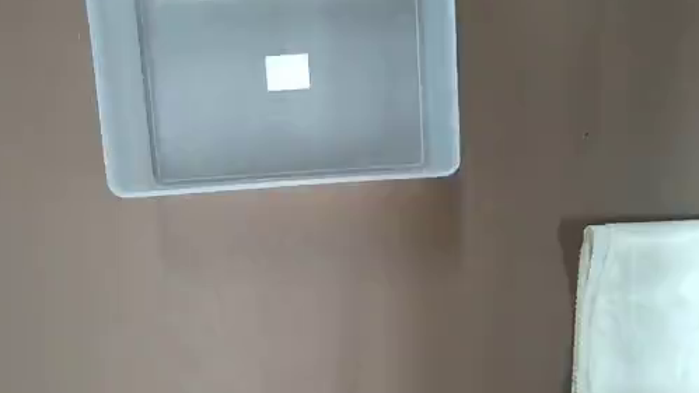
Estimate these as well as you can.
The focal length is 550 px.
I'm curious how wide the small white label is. Maybe 4.5 centimetres.
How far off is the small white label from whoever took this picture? 57.8 centimetres or so.
